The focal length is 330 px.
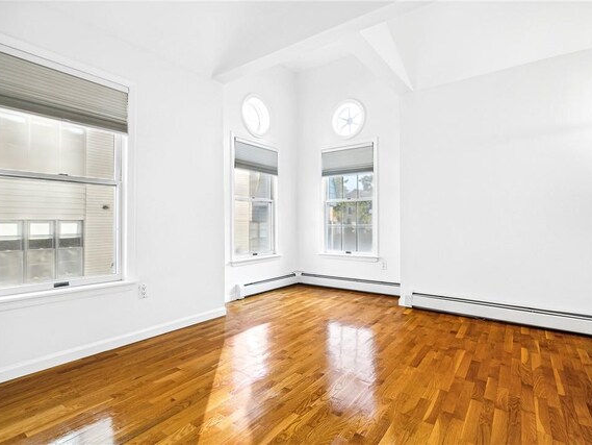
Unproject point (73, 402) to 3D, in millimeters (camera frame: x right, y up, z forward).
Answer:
(-1384, -1120, 2073)

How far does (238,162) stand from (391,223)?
2.50 metres

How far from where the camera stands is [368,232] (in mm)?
5266

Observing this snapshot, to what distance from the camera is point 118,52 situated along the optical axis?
3009mm

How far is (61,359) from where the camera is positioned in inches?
103

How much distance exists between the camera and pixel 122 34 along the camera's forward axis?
9.83 ft

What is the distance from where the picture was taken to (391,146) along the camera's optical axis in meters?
4.96

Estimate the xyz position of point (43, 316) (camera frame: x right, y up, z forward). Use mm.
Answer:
(-1925, -714, 2545)

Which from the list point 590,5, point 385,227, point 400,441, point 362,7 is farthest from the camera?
point 385,227

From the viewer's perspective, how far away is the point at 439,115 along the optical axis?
4.16m

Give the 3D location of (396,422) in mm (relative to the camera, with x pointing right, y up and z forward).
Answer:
(563, -1111, 1801)

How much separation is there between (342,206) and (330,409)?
12.8ft

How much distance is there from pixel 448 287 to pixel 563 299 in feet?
3.72

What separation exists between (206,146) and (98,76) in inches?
46.8

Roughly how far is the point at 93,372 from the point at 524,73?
16.6 ft

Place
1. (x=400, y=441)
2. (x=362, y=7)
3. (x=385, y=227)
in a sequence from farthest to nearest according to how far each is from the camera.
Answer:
(x=385, y=227)
(x=362, y=7)
(x=400, y=441)

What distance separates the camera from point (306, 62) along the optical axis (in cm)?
556

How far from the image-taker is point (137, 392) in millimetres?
2187

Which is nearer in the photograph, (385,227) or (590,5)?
(590,5)

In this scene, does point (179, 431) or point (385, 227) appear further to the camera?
point (385, 227)

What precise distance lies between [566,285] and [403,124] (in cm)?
265

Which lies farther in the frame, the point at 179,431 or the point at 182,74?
the point at 182,74

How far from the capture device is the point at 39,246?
8.71 feet
